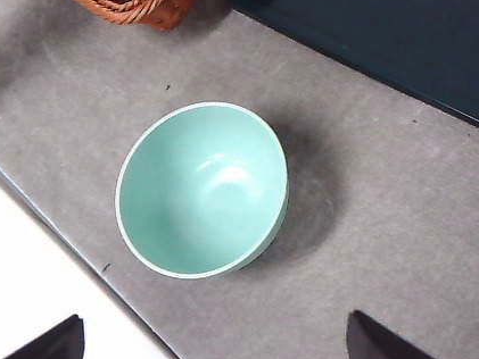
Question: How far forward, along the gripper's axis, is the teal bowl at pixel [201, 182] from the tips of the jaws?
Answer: About 26.0 centimetres.

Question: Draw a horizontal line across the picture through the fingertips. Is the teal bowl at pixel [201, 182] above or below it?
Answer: Above.

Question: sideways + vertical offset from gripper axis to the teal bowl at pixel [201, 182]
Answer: Left 1.0 centimetres, down 5.0 centimetres.

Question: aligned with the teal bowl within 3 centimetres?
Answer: Nope

